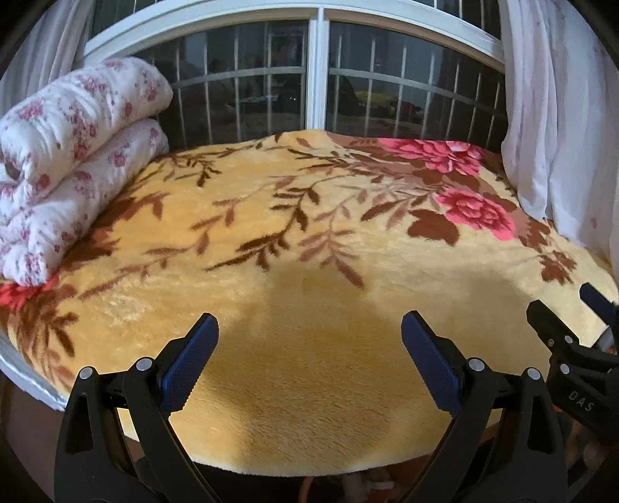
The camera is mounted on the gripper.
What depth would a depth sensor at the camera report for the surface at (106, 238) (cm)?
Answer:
27.8
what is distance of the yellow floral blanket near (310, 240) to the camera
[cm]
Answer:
29.5
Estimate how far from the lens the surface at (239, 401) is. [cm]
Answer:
13.1
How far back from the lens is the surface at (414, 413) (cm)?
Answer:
12.5
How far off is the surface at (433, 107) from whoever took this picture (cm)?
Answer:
65.7
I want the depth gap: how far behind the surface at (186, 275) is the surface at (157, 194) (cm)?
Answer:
13.4
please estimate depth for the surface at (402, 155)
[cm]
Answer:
57.2
